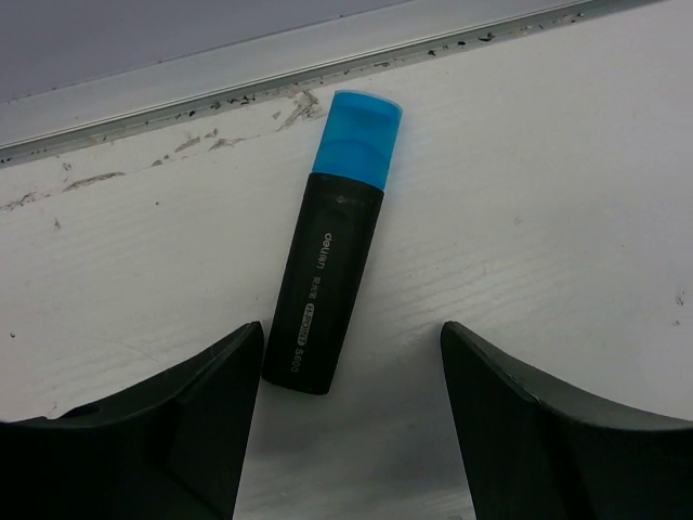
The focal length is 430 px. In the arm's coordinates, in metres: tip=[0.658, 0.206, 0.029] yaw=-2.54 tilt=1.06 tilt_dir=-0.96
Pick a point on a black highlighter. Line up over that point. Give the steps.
Black highlighter: at (325, 282)
Where the gripper would land: (351, 318)
Offset right in the picture ≈ -0.009 m
Offset up in the picture ≈ 0.011 m
Picture right, in the arm's axes = (cos(yaw), sin(yaw)) = (cos(-2.54), sin(-2.54)) = (-0.824, -0.566)
Picture up, in the arm's axes = (-sin(yaw), cos(yaw)) = (0.566, -0.824)
Move = offset right × picture right + offset up × picture up = -0.009 × (-0.824, -0.566) + 0.011 × (0.566, -0.824) = (0.014, -0.004) m
Goal = tip + move = (0.658, 0.206) + (0.014, -0.004) = (0.672, 0.202) m
Length of the move = √(0.014² + (-0.004)²) = 0.015 m
Already lined up (within 0.02 m)? 0.015 < 0.02, so yes
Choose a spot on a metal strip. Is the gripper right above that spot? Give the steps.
Metal strip: at (325, 65)
Where the gripper would land: (351, 318)
Offset right in the picture ≈ -0.011 m
Offset up in the picture ≈ 0.104 m
Picture right, in the arm's axes = (cos(yaw), sin(yaw)) = (cos(-2.54), sin(-2.54)) = (-0.824, -0.566)
Picture up, in the arm's axes = (-sin(yaw), cos(yaw)) = (0.566, -0.824)
Move = offset right × picture right + offset up × picture up = -0.011 × (-0.824, -0.566) + 0.104 × (0.566, -0.824) = (0.068, -0.079) m
Goal = tip + move = (0.658, 0.206) + (0.068, -0.079) = (0.726, 0.127) m
Length of the move = √(0.068² + (-0.079)²) = 0.104 m
Lined up (within 0.02 m)? 0.104 ≥ 0.02, so no
